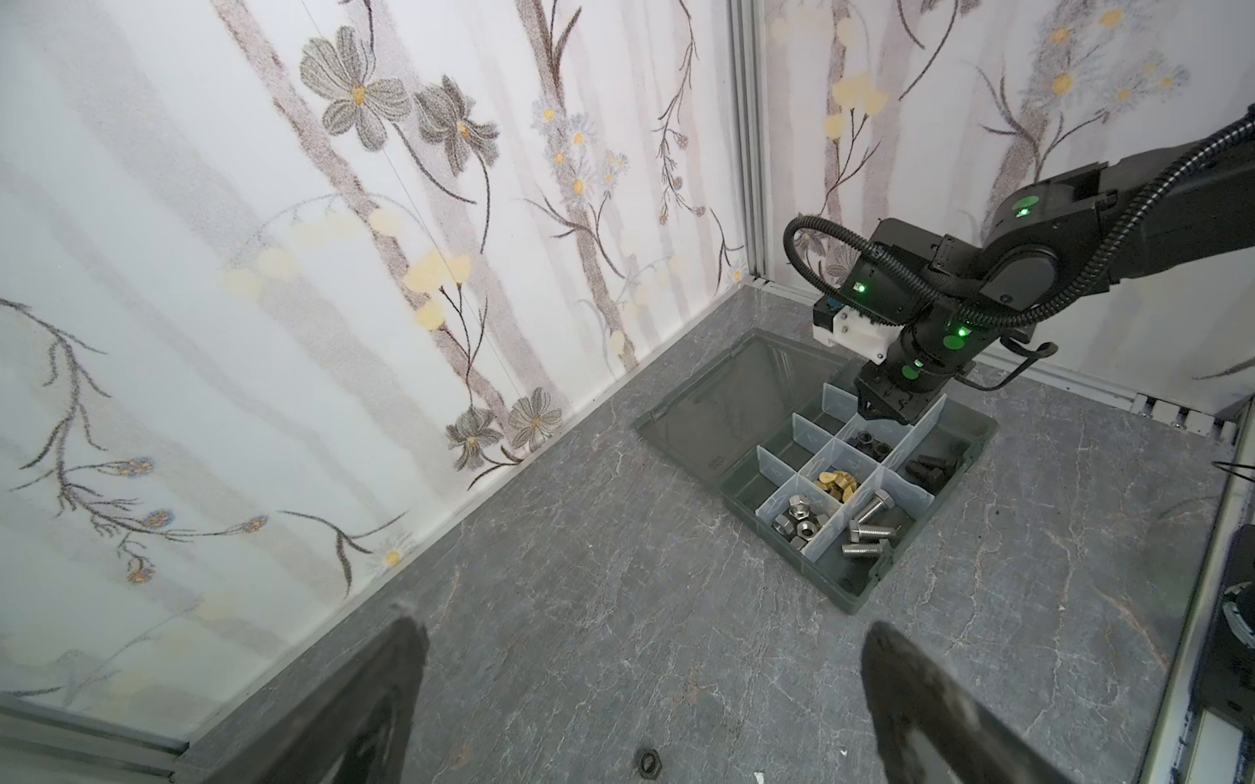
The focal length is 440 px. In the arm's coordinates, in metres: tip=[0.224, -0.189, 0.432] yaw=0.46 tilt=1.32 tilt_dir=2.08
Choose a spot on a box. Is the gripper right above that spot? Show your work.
Box: at (852, 596)
Where the gripper would land: below the image
Gap right in the image: about 0.138 m
Gap up in the image: about 0.162 m
Image right, in the arm's axes = (cos(yaw), sin(yaw)) = (cos(0.46), sin(0.46)) = (0.896, 0.444)
Image up, in the arm's axes = (-sin(yaw), cos(yaw)) = (-0.444, 0.896)
Move = gap right * image right + gap up * image up = 0.138 * (0.896, 0.444) + 0.162 * (-0.444, 0.896) = (0.052, 0.206) m
Goal = tip + move = (0.224, -0.189) + (0.052, 0.206) = (0.276, 0.017) m
Distance to move = sqrt(0.052^2 + 0.206^2) = 0.212 m
Lined up (within 0.02 m)? 0.212 >= 0.02, so no
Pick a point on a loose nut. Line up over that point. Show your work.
Loose nut: at (649, 762)
Where the gripper would land: below the image
Gap right in the image: about -0.083 m
Gap up in the image: about 0.051 m
Image right, in the arm's axes = (cos(yaw), sin(yaw)) = (cos(0.46), sin(0.46)) = (0.896, 0.444)
Image up, in the arm's axes = (-sin(yaw), cos(yaw)) = (-0.444, 0.896)
Move = gap right * image right + gap up * image up = -0.083 * (0.896, 0.444) + 0.051 * (-0.444, 0.896) = (-0.097, 0.009) m
Goal = tip + move = (0.224, -0.189) + (-0.097, 0.009) = (0.127, -0.180) m
Distance to move = sqrt((-0.097)^2 + 0.009^2) = 0.097 m
Lined up before the move (within 0.02 m)? 0.097 >= 0.02, so no
